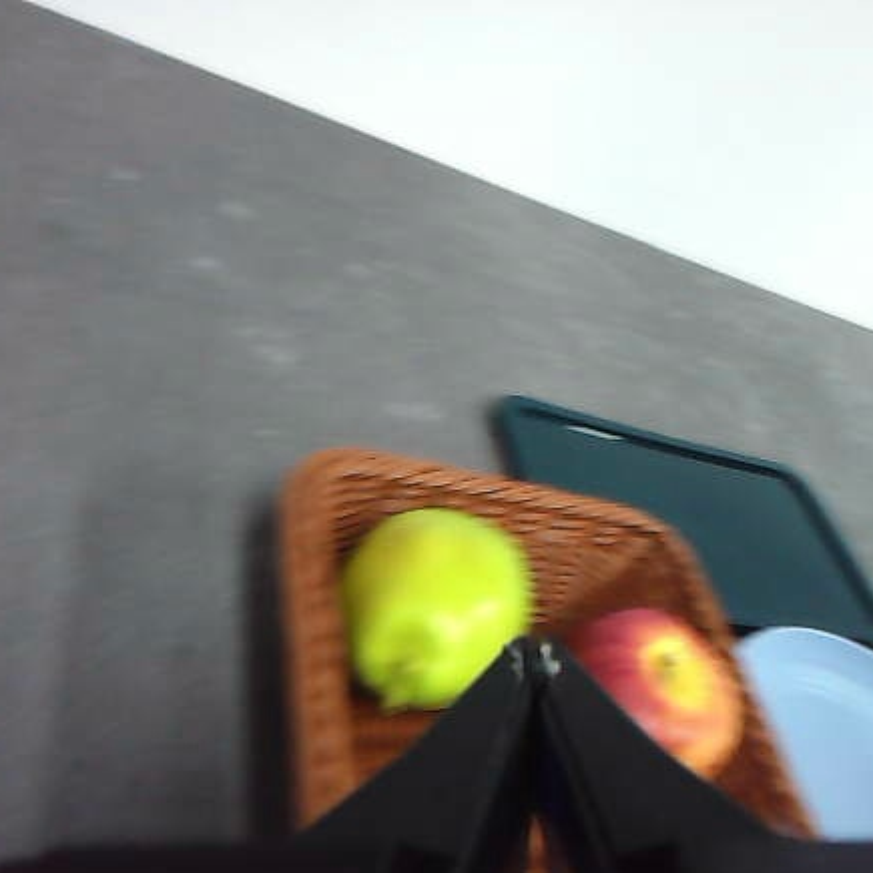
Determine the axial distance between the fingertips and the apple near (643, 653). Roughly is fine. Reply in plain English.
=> For the fingertips to be even with the apple near (643, 653), the arm must advance 18 centimetres.
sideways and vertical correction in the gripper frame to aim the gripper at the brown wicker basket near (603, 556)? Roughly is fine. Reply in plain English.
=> To center the brown wicker basket near (603, 556) on the tool axis, the gripper moves 3 centimetres right and 11 centimetres down.
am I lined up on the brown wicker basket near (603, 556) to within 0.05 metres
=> No.
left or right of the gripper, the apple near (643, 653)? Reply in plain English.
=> Measured against the claw, the apple near (643, 653) lies right.
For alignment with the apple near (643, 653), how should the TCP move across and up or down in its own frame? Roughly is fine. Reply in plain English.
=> The alignment correction needed for the apple near (643, 653) in gripper coordinates is 4 centimetres right and 10 centimetres down.
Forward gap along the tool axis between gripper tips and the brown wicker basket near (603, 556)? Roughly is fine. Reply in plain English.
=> Along the gripper's pointing direction, the brown wicker basket near (603, 556) lies ahead of the fingertips by 27 centimetres.
